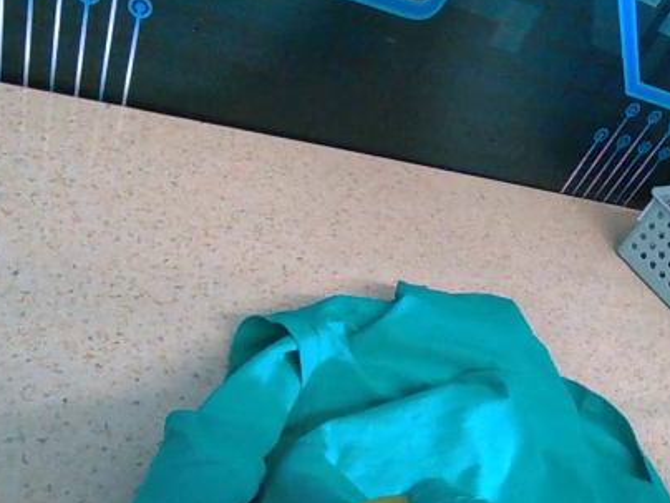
Operator: Need depth of point (523, 414) from the camera.
Robot: 403mm
Operator: Is point (15, 417) less than 200mm from the camera?
Robot: no
Operator: Which one is less deep in the scene, point (219, 52) or point (422, 165)?
Robot: point (219, 52)
Operator: Where along the depth axis is point (213, 77), counting from the camera?
Robot: 580mm
Operator: Point (115, 126) — depth?
Robot: 547mm
Operator: I'm wondering how far point (213, 77) is from point (15, 417).
Robot: 340mm
Operator: Give me the range from the camera to point (569, 367).
Robot: 530mm
